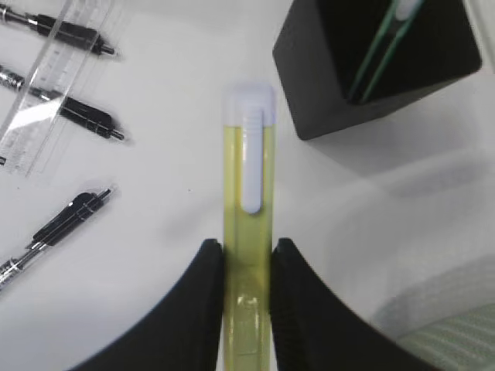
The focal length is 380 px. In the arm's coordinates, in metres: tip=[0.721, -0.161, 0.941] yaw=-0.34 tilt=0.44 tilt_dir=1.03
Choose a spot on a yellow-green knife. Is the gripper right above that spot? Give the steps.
Yellow-green knife: at (247, 178)
Where the gripper would land: (245, 250)
Gap right in the image ≈ -0.001 m
Gap up in the image ≈ 0.023 m
Image right, in the arm's axes = (cos(yaw), sin(yaw)) = (cos(-0.34), sin(-0.34)) = (0.943, -0.333)
Image up, in the arm's axes = (-sin(yaw), cos(yaw)) = (0.333, 0.943)
Move = gap right × image right + gap up × image up = -0.001 × (0.943, -0.333) + 0.023 × (0.333, 0.943) = (0.007, 0.022) m
Target = tip + move = (0.721, -0.161) + (0.007, 0.022) = (0.728, -0.139) m
Length of the move = √(0.007² + 0.022²) = 0.023 m
Lined up (within 0.02 m)? 0.023 ≥ 0.02, so no
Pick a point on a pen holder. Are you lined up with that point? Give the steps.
Pen holder: at (325, 86)
Where the gripper would land: (245, 250)
Gap right in the image ≈ 0.051 m
Gap up in the image ≈ 0.070 m
Image right, in the arm's axes = (cos(yaw), sin(yaw)) = (cos(-0.34), sin(-0.34)) = (0.943, -0.333)
Image up, in the arm's axes = (-sin(yaw), cos(yaw)) = (0.333, 0.943)
Move = gap right × image right + gap up × image up = 0.051 × (0.943, -0.333) + 0.070 × (0.333, 0.943) = (0.071, 0.049) m
Target = tip + move = (0.721, -0.161) + (0.071, 0.049) = (0.792, -0.112) m
Length of the move = √(0.071² + 0.049²) = 0.086 m
Lined up (within 0.02 m)? 0.086 ≥ 0.02, so no
